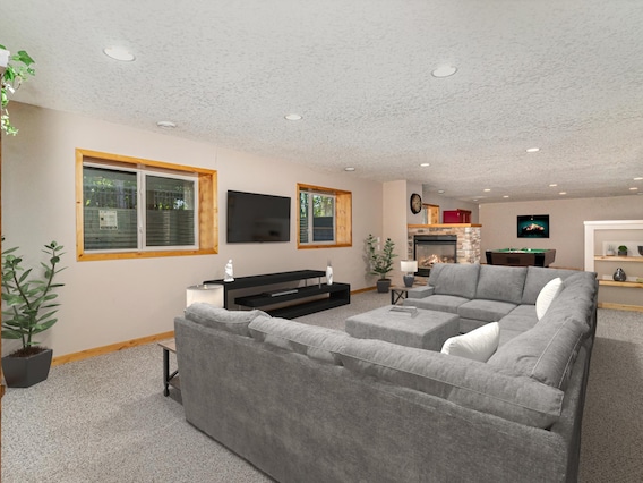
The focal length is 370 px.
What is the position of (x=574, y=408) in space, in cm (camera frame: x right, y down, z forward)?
(80, 52, 113)

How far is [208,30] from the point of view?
2.18m

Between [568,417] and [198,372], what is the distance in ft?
6.25

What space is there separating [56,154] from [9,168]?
15.5 inches

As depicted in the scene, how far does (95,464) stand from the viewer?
2.07 meters

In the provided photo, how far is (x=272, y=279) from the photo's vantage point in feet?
17.3

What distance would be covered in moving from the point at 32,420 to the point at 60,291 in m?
1.46

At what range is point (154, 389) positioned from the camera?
3010 millimetres

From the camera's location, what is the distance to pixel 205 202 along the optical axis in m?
5.09

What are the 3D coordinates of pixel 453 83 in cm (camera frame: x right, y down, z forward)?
(104, -124, 288)

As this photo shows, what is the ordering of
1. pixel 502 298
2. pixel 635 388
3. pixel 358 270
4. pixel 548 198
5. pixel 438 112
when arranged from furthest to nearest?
pixel 548 198, pixel 358 270, pixel 502 298, pixel 438 112, pixel 635 388

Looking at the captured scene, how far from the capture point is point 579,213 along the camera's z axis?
459 inches

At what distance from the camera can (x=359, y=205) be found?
7580mm

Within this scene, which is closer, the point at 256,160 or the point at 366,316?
the point at 366,316

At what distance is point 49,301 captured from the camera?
3.67 meters

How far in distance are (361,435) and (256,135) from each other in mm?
3750

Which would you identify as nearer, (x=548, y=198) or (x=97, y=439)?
(x=97, y=439)

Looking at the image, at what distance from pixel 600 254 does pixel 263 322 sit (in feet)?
21.1

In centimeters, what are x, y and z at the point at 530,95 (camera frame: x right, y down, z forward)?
(178, -124, 309)

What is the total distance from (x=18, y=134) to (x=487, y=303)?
5.07m

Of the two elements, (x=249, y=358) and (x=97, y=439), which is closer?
(x=249, y=358)

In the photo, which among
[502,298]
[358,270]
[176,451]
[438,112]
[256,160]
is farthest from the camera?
[358,270]

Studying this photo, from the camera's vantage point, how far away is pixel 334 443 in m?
1.52
